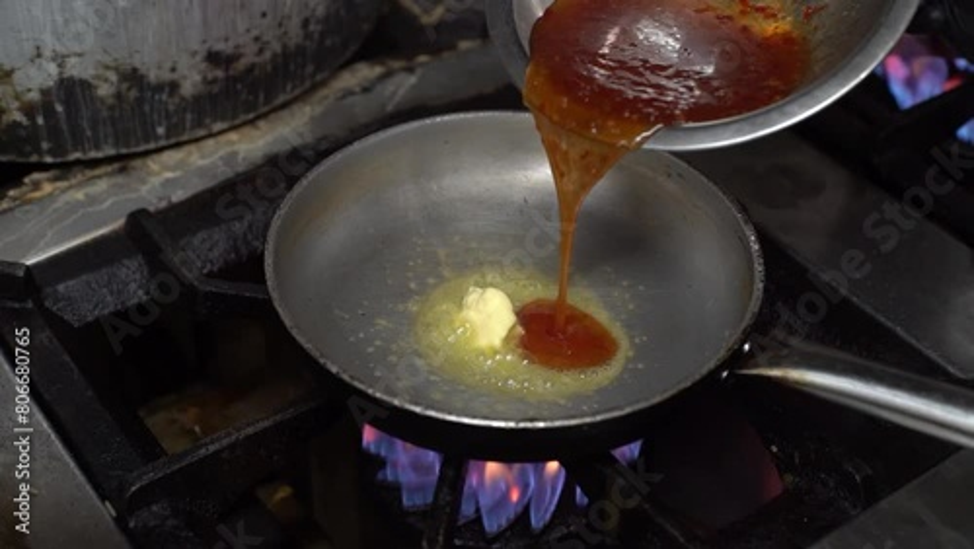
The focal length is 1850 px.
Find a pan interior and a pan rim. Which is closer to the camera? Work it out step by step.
Pan interior: at (505, 226), depth ≈ 107.3 cm
Pan rim: at (482, 419), depth ≈ 85.3 cm
Depths: 85.3 < 107.3
Answer: pan rim
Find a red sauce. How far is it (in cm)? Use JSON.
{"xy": [563, 339], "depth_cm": 98.7}
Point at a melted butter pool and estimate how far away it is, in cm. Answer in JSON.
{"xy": [509, 359], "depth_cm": 97.9}
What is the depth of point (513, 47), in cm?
96.7
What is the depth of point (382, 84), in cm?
113.8
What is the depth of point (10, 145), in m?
1.03
